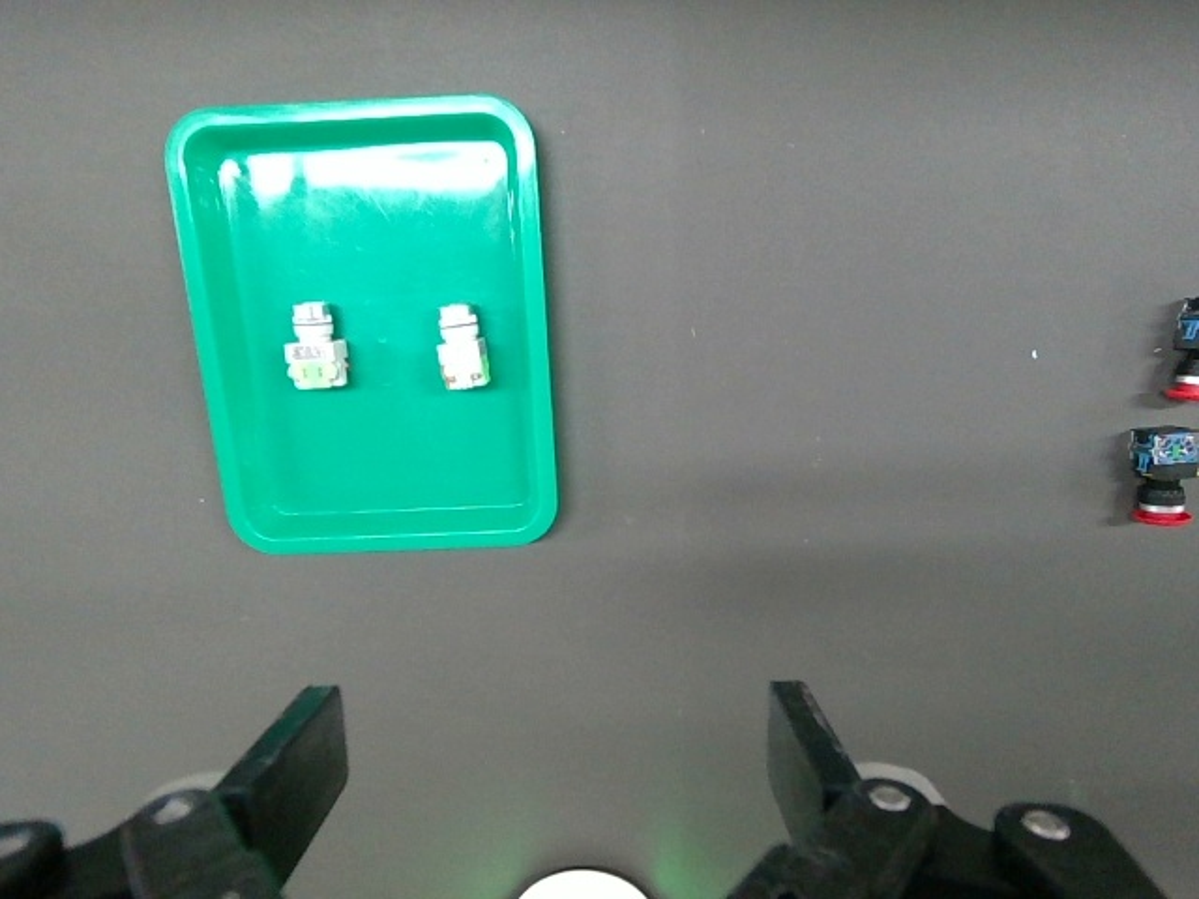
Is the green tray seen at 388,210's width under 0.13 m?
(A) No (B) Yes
A
